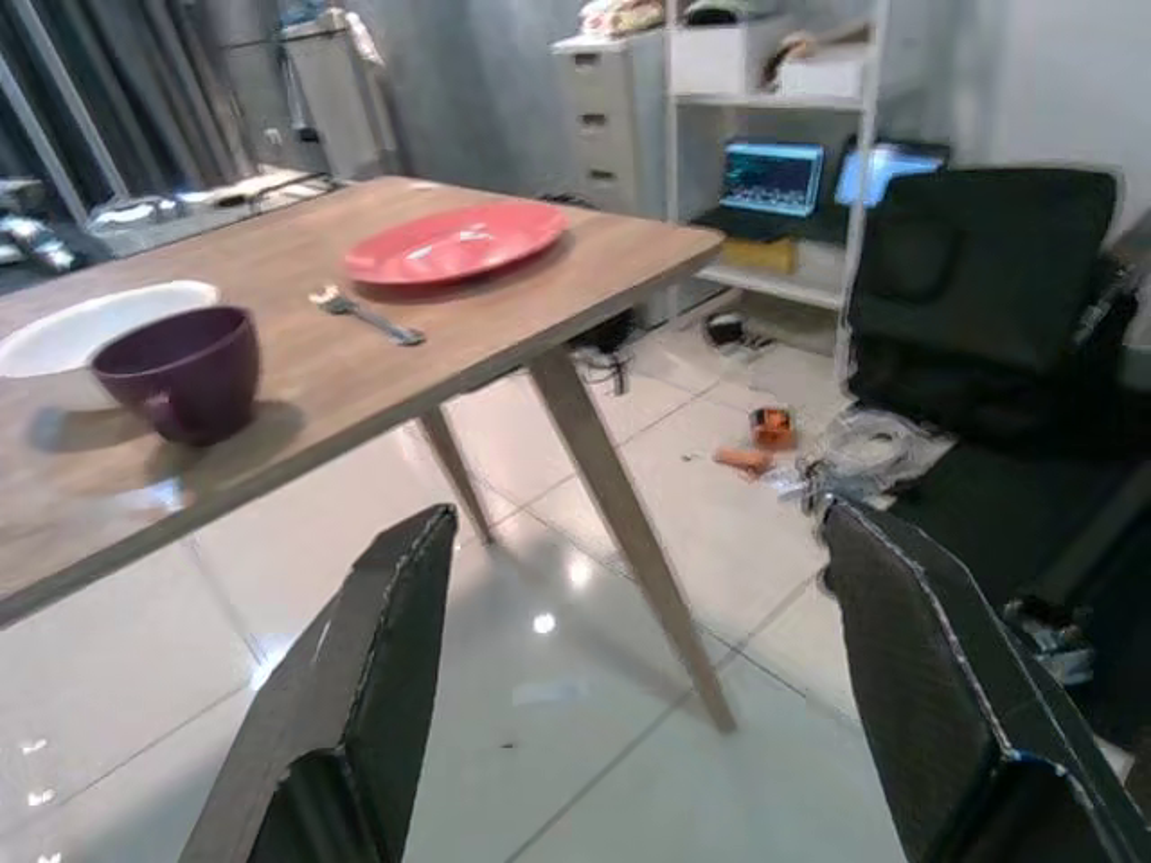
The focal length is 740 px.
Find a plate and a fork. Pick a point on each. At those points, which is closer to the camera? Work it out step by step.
Plate: pixel (454, 241), depth ≈ 75.2 cm
Fork: pixel (369, 319), depth ≈ 60.6 cm
Comparison: 60.6 < 75.2
Closer to the camera: fork
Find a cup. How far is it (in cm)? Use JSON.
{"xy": [177, 369], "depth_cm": 43.2}
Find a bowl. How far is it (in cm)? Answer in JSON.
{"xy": [71, 326], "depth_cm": 60.4}
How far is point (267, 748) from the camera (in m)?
0.066
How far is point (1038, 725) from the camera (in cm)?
6.6
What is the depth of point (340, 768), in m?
0.066
